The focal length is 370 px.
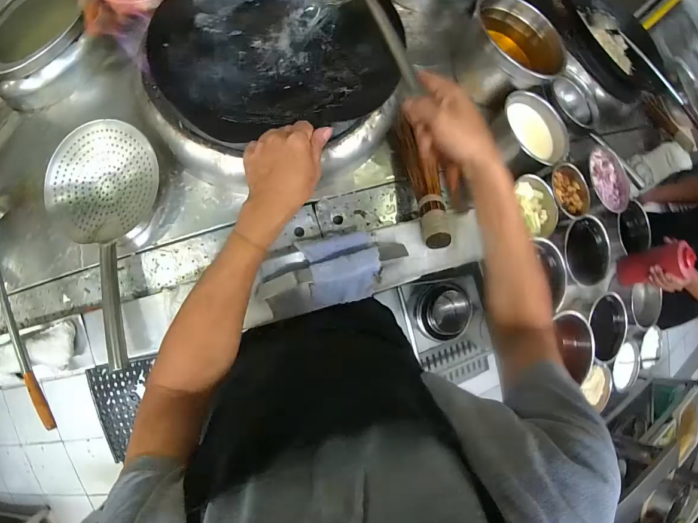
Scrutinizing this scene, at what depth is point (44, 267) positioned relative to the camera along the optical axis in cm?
54.6

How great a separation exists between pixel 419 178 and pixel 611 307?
537mm

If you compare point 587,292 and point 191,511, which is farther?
point 587,292

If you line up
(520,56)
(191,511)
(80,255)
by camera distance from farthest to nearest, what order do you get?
(520,56) → (80,255) → (191,511)

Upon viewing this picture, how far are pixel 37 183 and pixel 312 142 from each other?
0.621 m

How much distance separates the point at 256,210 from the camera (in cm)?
39.6

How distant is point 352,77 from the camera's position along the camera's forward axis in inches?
22.81

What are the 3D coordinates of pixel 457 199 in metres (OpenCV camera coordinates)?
(0.121, -0.067, 0.394)

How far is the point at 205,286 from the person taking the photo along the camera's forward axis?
0.376 m

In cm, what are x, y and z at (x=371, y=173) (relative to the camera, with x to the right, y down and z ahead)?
(4.7, -17.1, 70.9)

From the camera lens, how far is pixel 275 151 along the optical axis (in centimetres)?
39.9

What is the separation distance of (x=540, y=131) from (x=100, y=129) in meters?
0.890

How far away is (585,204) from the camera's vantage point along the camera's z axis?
2.164 ft

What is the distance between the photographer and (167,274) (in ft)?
1.984

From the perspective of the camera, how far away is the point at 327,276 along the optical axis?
575mm

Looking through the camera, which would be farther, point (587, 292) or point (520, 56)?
point (587, 292)

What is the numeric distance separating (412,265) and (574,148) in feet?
2.074

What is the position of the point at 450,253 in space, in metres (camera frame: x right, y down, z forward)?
(0.180, -0.013, 0.639)

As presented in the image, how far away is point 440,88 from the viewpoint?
1.290ft

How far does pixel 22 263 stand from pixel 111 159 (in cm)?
30.3

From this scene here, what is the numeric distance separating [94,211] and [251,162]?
1.251 feet

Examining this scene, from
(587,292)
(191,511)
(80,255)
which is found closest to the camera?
(191,511)

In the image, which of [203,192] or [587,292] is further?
[587,292]
